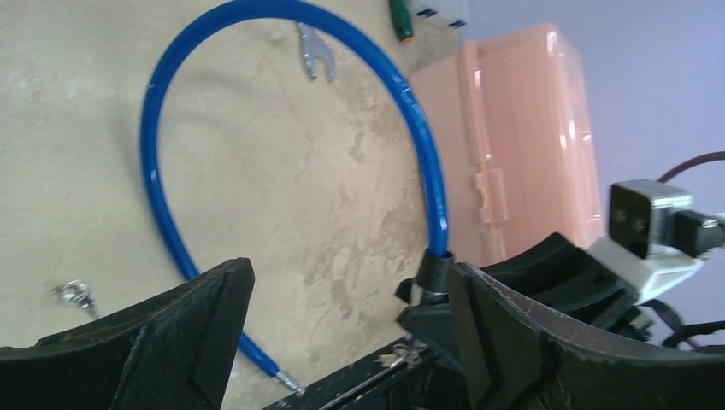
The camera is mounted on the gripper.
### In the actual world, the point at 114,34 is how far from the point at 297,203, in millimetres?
Looks like 200 millimetres.

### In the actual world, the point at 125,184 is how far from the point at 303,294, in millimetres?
Looks like 188 millimetres.

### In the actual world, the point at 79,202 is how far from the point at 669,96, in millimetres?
Looks like 770 millimetres.

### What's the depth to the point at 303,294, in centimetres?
Approximately 37.3 centimetres.

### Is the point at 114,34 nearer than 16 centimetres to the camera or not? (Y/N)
N

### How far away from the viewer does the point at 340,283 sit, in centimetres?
Around 41.7 centimetres.

